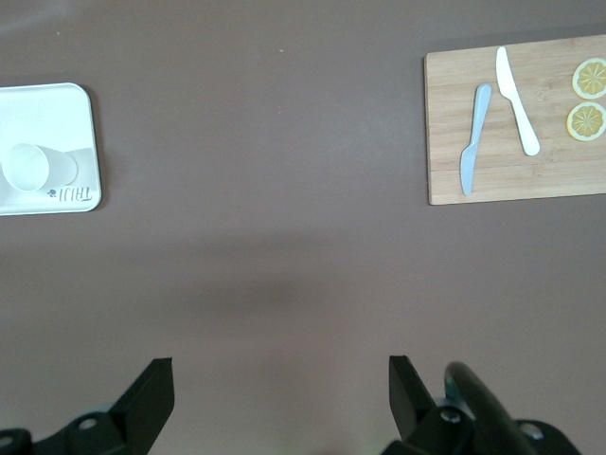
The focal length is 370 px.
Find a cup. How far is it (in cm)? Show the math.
Pixel: (33, 170)
Edge pixels: (39, 146), (39, 189)
Size in the image = 189 - 146 = 43 px
Real size ≈ 6.7 cm
Depth = focal length × real size / size in the image = 370 × 6.7 / 43 = 57.7 cm
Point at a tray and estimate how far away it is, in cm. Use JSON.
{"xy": [47, 114], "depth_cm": 63.2}
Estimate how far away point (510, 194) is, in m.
0.589
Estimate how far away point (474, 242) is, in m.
0.615
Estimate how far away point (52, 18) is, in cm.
61.6
